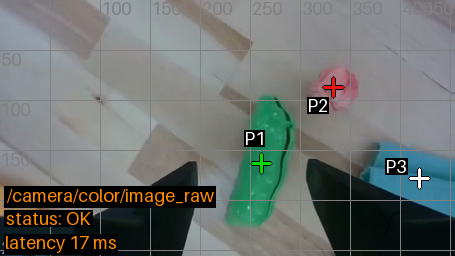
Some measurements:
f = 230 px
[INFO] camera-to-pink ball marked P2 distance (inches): 5
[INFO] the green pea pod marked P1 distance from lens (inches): 6
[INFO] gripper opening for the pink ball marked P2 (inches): 1
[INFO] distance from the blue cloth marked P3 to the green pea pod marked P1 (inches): 4
